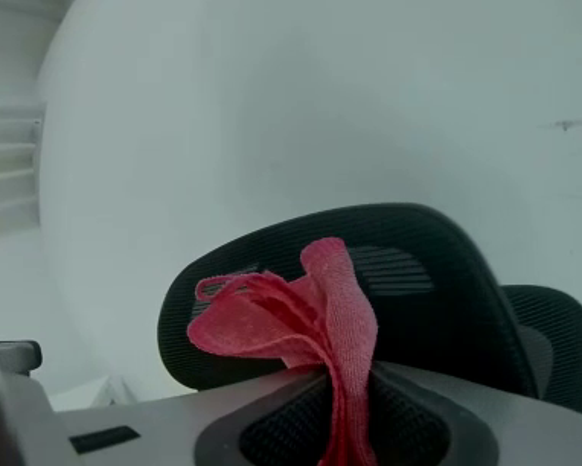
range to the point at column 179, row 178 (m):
0.429
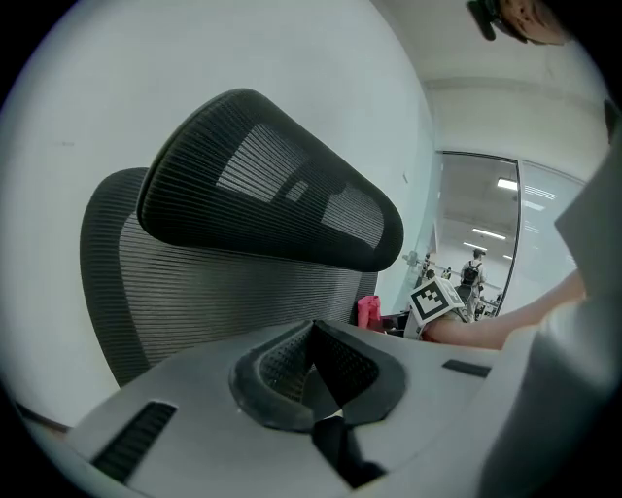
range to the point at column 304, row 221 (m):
0.176
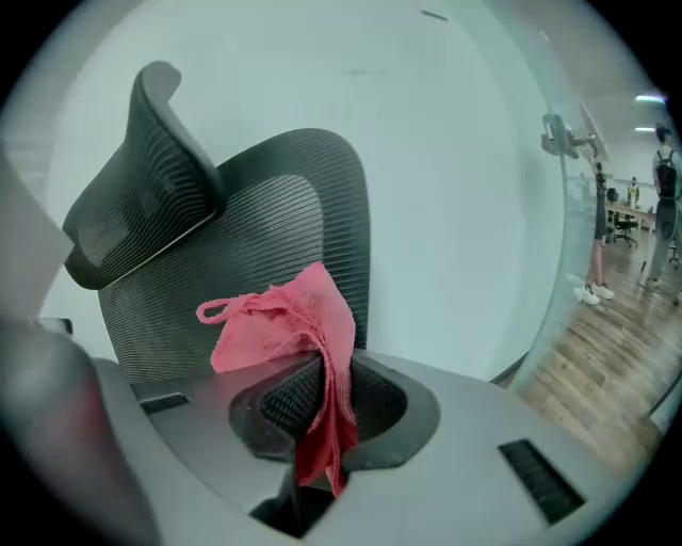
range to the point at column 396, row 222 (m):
0.143
